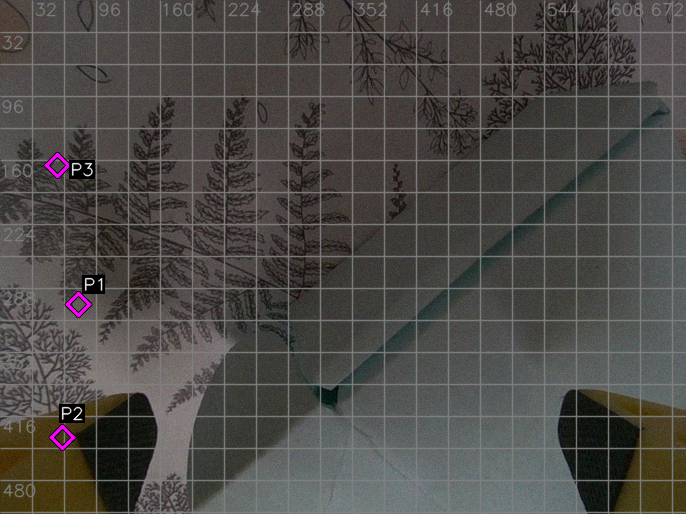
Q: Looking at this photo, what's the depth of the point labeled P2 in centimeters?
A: ~7.0 cm
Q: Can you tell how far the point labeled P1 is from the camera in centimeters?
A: ~11.2 cm
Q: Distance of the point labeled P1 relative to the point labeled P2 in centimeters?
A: ~5.2 cm
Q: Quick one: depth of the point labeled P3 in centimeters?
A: ~10.0 cm
